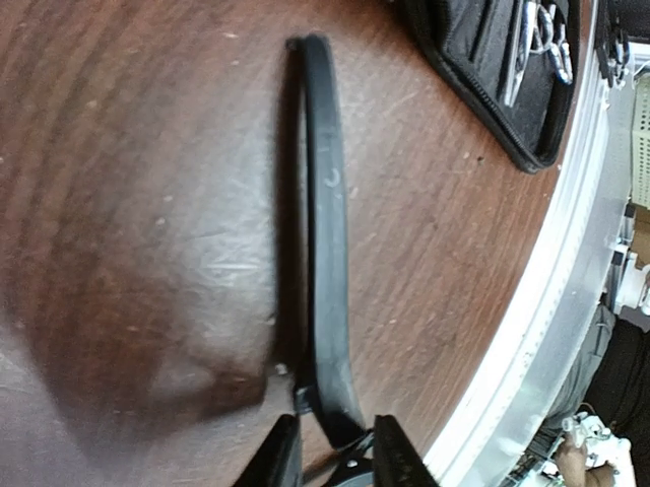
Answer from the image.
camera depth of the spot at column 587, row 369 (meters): 0.687
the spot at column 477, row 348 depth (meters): 0.193
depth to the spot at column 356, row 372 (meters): 0.125
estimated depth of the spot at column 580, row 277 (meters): 0.343
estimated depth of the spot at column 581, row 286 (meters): 0.363
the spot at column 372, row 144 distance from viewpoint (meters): 0.098
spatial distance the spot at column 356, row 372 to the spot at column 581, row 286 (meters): 0.393
